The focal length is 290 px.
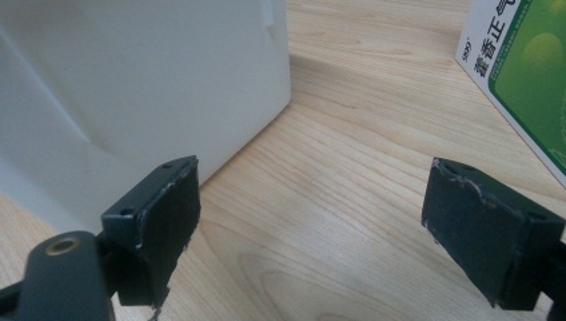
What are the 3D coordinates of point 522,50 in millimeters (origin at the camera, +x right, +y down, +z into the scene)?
(137, -63, 164)

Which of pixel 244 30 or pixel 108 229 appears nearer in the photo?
pixel 108 229

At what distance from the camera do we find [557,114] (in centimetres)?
14.6

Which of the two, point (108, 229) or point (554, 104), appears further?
point (554, 104)

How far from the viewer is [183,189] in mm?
82

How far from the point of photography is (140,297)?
6.7cm

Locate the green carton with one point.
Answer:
[527,74]

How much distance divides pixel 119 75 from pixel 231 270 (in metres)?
0.09

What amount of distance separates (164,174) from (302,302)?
8.1cm

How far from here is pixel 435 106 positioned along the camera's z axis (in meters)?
0.20

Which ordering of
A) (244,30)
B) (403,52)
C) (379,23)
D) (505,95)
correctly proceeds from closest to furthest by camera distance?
1. (244,30)
2. (505,95)
3. (403,52)
4. (379,23)

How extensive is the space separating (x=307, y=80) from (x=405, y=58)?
89mm

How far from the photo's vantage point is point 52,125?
0.300ft

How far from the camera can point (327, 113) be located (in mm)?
208

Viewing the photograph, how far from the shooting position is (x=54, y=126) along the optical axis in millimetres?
92

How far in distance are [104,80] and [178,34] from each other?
3.4 centimetres

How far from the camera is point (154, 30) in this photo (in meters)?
0.11

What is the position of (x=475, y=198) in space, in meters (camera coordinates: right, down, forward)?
(0.049, 0.010, 0.073)
